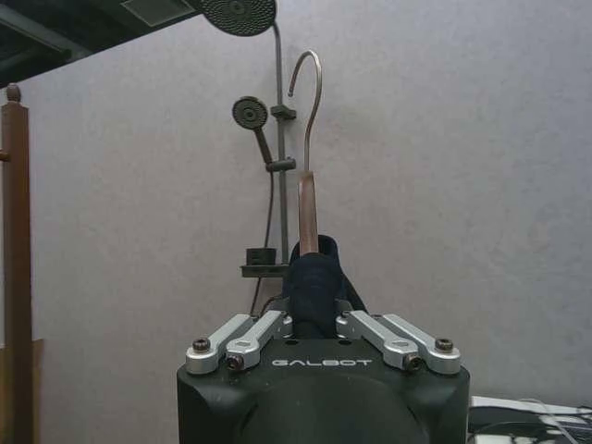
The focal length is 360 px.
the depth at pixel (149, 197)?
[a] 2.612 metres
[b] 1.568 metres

[b] 1.568 metres

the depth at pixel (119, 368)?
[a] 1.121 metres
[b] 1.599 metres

[b] 1.599 metres

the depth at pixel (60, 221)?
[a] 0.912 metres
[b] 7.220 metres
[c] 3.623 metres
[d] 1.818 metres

[d] 1.818 metres

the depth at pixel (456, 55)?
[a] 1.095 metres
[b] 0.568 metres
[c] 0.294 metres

[a] 1.095 metres

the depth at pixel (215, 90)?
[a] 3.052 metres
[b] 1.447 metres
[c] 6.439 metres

[b] 1.447 metres

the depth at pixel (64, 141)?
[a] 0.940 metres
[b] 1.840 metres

[b] 1.840 metres

